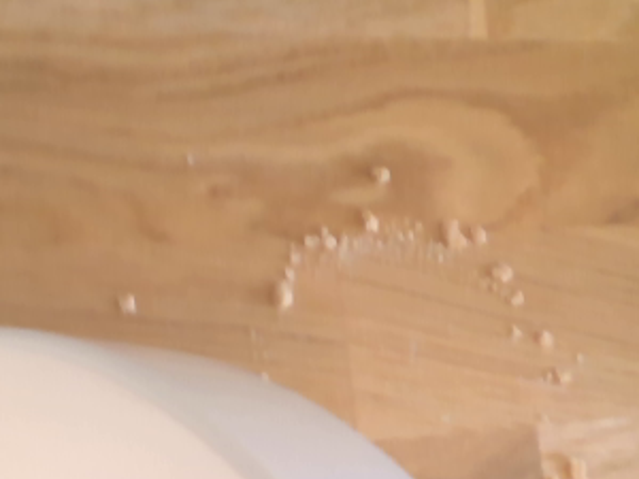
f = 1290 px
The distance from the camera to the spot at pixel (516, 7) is 0.349 m.
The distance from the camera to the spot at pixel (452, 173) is 0.331 m.
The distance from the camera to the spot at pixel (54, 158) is 0.289 m.
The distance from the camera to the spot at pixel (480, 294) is 0.326 m.
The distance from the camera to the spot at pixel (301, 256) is 0.309 m.
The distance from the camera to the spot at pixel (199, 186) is 0.302 m.
